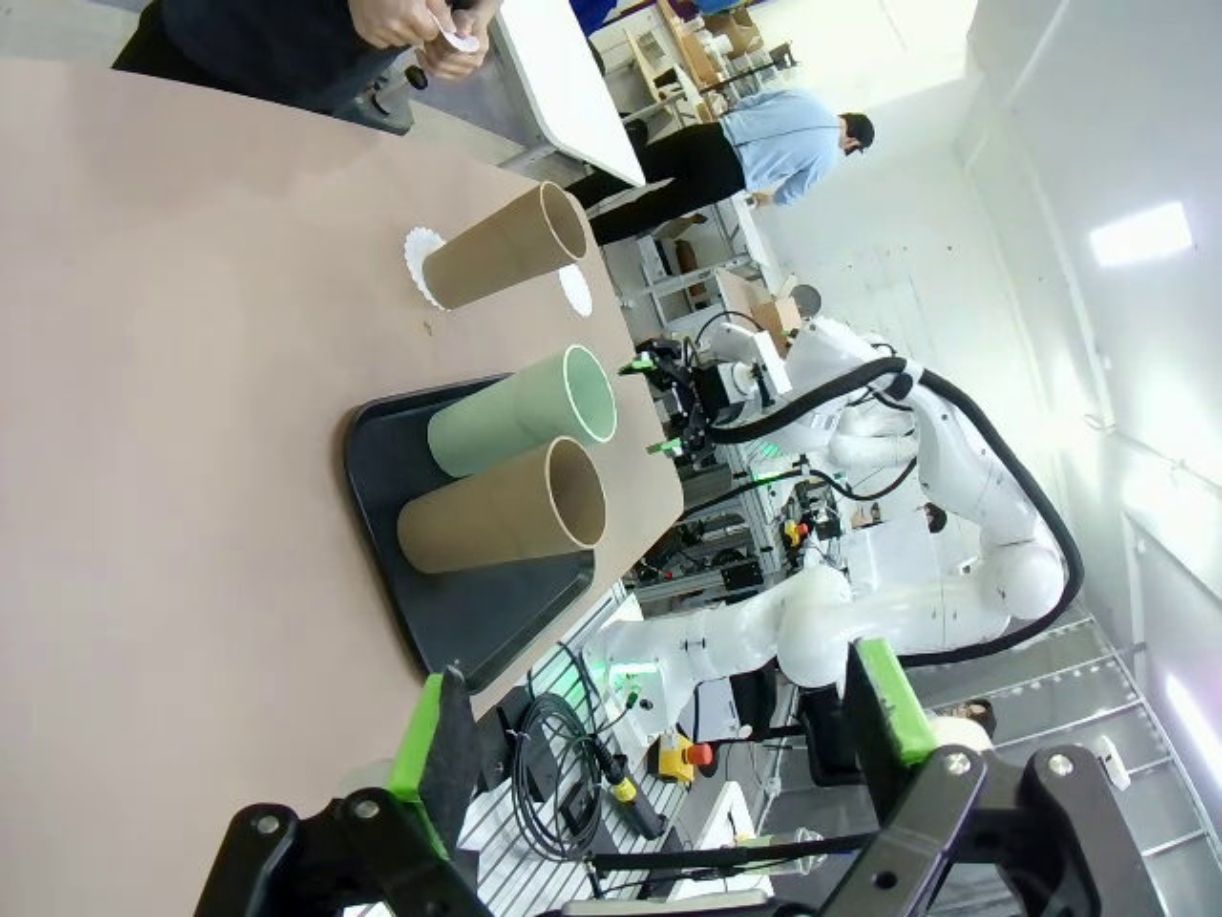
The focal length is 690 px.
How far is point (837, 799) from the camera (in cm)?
381.0
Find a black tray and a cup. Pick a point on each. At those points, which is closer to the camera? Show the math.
Black tray: pixel (468, 619), depth ≈ 61.0 cm
Cup: pixel (541, 505), depth ≈ 48.4 cm
Compare the depths: 48.4 < 61.0
Answer: cup
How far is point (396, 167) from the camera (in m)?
0.683
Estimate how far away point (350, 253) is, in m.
0.586
